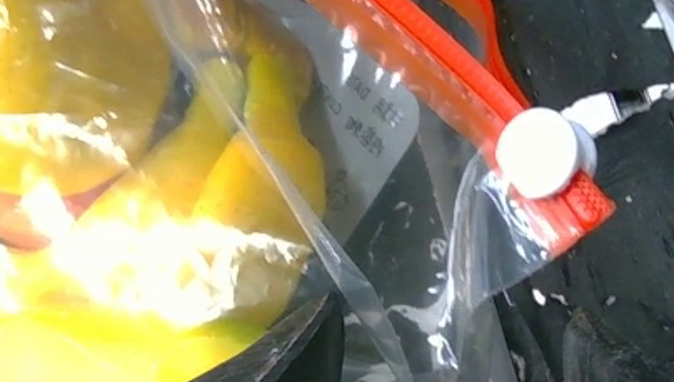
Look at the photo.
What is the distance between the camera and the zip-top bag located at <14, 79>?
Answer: 19.3 centimeters
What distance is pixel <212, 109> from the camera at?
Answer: 20.0 centimeters
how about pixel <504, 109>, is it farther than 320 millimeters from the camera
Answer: nope
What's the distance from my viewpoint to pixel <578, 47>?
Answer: 20.1 centimeters
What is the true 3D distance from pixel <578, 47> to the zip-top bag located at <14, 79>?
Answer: 14.7 centimeters
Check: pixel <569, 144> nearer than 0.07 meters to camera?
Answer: nope
